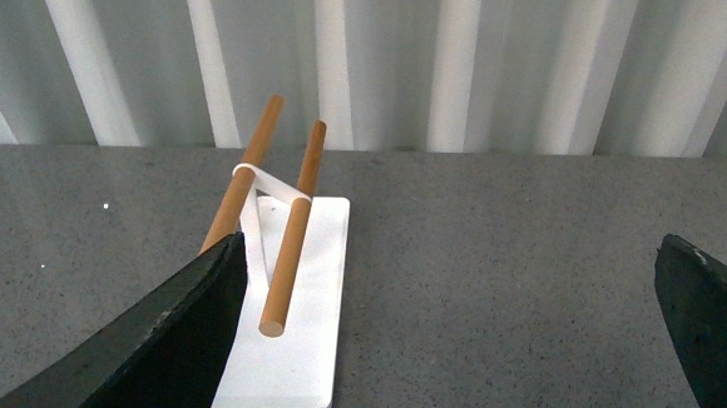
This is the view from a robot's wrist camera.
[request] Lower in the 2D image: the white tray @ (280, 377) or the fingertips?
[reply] the white tray @ (280, 377)
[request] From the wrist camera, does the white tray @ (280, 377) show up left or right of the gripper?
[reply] left
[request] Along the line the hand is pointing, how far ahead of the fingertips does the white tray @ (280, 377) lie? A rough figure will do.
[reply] 7 in
